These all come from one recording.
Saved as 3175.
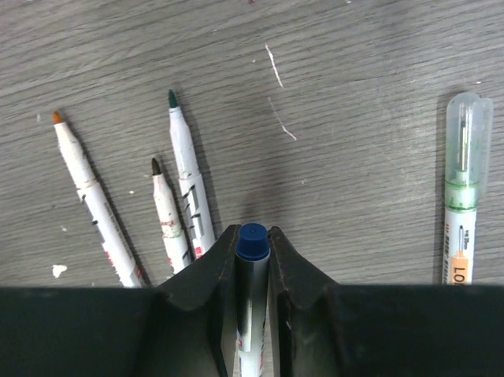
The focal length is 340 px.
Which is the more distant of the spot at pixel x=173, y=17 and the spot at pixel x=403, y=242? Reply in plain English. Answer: It would be the spot at pixel x=403, y=242.
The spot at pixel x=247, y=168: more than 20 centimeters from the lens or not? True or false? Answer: False.
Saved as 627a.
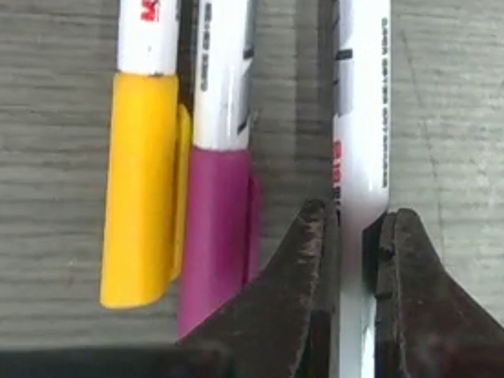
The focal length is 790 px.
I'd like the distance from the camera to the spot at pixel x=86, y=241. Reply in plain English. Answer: The camera is 15.3 centimeters from the spot at pixel x=86, y=241.
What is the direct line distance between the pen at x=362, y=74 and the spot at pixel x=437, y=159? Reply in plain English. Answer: ~3.2 centimeters
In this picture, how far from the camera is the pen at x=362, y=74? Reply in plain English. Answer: Around 13.4 centimeters.
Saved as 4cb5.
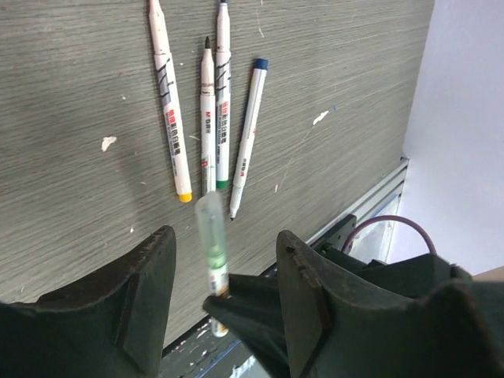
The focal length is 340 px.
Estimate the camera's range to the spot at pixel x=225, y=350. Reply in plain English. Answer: Approximately 36.3 centimeters.
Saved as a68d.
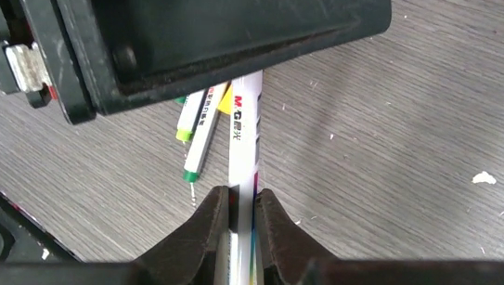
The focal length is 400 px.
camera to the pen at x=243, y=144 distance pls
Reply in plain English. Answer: The pen at x=243, y=144 sits about 13.4 centimeters away.
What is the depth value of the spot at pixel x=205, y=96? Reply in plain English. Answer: Maybe 26.1 centimeters.
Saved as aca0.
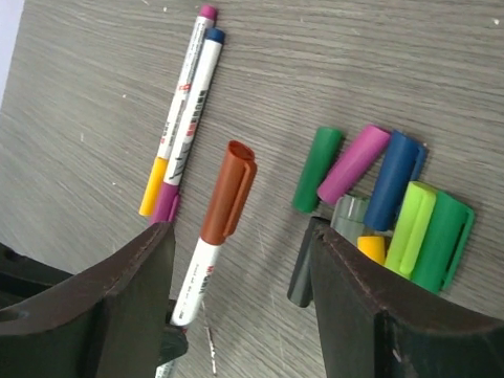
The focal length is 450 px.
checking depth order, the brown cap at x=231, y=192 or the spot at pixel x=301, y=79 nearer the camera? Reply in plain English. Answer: I'd say the brown cap at x=231, y=192.
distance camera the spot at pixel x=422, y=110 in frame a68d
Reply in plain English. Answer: It's roughly 22.1 centimeters from the lens.
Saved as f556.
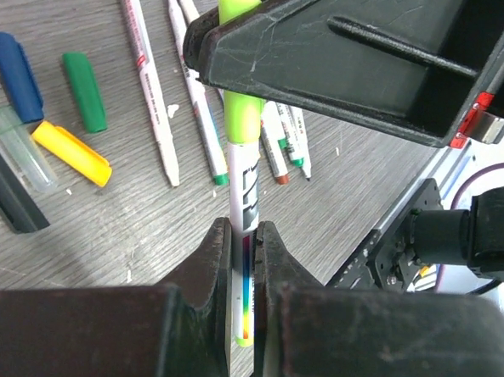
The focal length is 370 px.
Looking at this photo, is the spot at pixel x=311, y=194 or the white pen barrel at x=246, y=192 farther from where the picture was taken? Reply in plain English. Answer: It's the spot at pixel x=311, y=194.
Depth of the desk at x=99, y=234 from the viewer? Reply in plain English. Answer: 19.7 centimeters from the camera.
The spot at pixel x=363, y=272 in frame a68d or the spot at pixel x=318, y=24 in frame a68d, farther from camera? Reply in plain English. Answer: The spot at pixel x=318, y=24 in frame a68d is the more distant one.
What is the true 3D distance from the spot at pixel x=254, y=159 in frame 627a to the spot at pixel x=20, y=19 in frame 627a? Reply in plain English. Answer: Roughly 4.8 centimeters in a straight line.
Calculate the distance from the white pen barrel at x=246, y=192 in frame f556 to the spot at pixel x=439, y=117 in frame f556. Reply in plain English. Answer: I'd say 6.5 centimeters.
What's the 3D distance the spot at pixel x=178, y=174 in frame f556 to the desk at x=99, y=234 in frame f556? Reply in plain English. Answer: 6.1 centimeters or so.
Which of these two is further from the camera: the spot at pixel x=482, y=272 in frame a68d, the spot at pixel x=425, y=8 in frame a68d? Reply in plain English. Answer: The more distant is the spot at pixel x=425, y=8 in frame a68d.
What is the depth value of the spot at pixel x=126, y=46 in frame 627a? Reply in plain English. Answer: Close to 13.5 centimeters.
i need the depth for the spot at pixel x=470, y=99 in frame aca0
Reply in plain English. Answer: About 17.5 centimeters.
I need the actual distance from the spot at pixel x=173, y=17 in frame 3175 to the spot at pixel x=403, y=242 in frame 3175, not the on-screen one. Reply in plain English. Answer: Best guess: 13.3 centimeters.
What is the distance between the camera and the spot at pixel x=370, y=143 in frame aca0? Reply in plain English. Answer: The spot at pixel x=370, y=143 in frame aca0 sits about 19.2 centimeters away.
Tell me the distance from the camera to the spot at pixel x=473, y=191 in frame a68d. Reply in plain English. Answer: Close to 21.1 centimeters.
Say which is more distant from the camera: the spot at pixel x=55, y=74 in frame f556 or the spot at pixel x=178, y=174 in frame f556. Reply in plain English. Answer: The spot at pixel x=178, y=174 in frame f556 is deeper.
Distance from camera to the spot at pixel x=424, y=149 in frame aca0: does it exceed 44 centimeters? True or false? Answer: False.
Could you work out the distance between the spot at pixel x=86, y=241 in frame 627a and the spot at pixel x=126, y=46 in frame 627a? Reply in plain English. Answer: Looks like 3.9 centimeters.
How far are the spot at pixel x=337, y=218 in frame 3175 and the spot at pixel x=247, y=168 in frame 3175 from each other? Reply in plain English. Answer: Around 4.5 centimeters, point to point.
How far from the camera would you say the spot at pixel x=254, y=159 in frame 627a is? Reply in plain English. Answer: I'd say 15.3 centimeters.
